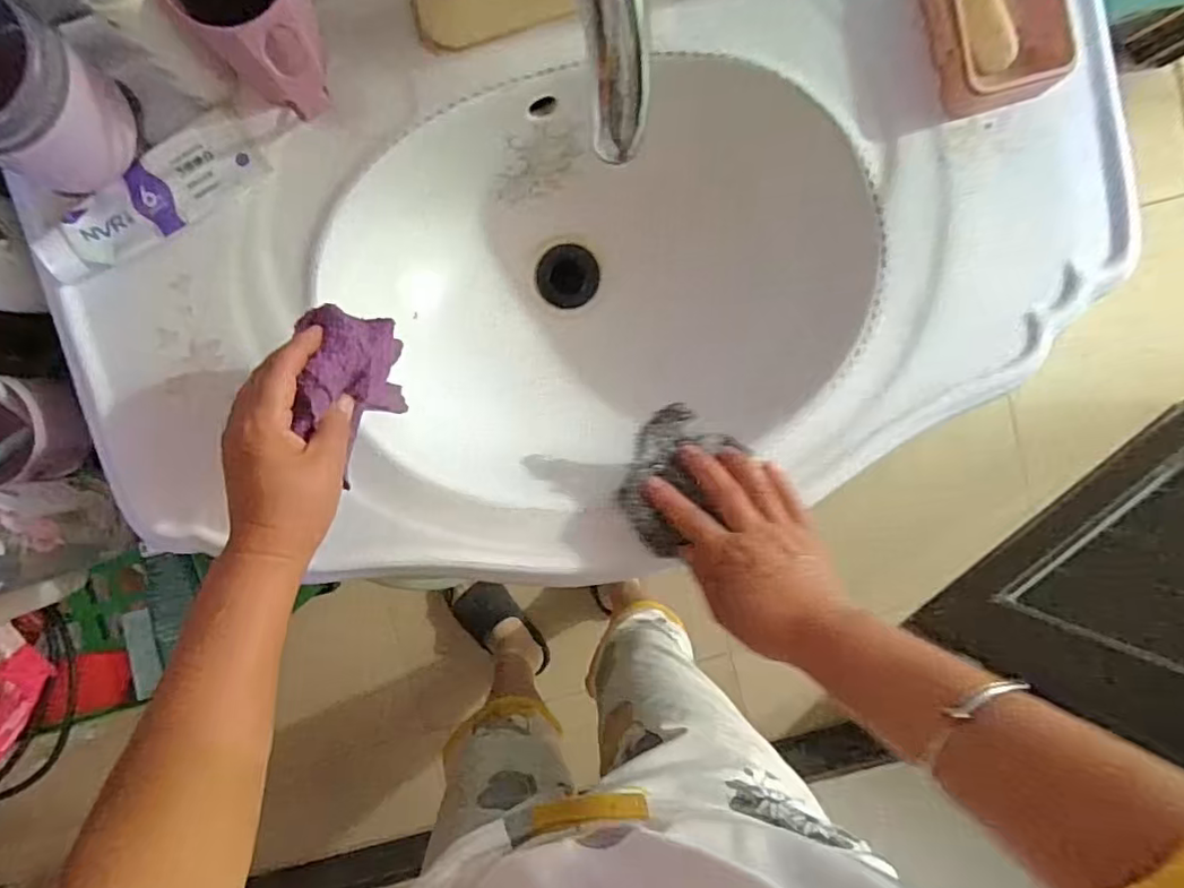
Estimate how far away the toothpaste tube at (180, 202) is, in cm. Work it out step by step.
Opposite edges: (49, 277), (277, 109)
Physical size ≈ 19.8 cm
Apparent size = √((277 - 49)² + (277 - 109)²) = 283 px
Focal length ≈ 660 px
Depth = focal length · physical size / apparent size = 660 · 19.8 / 283 = 46.2 cm
